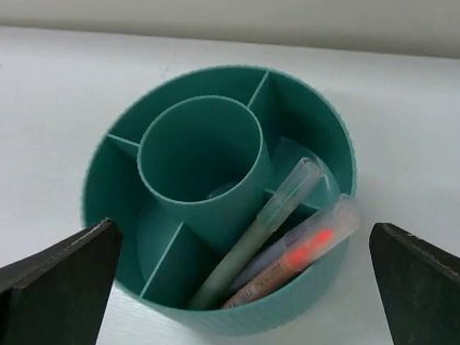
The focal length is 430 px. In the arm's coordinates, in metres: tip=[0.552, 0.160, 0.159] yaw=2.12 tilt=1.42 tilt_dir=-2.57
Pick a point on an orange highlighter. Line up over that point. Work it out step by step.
Orange highlighter: at (330, 225)
Going straight down, the gripper lands at: (266, 284)
Offset right in the picture ≈ 0.032 m
Offset up in the picture ≈ 0.020 m
Picture right, in the arm's axes = (cos(yaw), sin(yaw)) = (cos(2.12), sin(2.12)) = (-0.522, 0.853)
Picture up, in the arm's axes = (-sin(yaw), cos(yaw)) = (-0.853, -0.522)
Move = offset right × picture right + offset up × picture up = 0.032 × (-0.522, 0.853) + 0.020 × (-0.853, -0.522) = (-0.034, 0.017) m
Target = tip + move = (0.552, 0.160) + (-0.034, 0.017) = (0.518, 0.177) m
Distance to move = √((-0.034)² + 0.017²) = 0.038 m
Lined up already (within 0.02 m)? 0.038 ≥ 0.02, so no
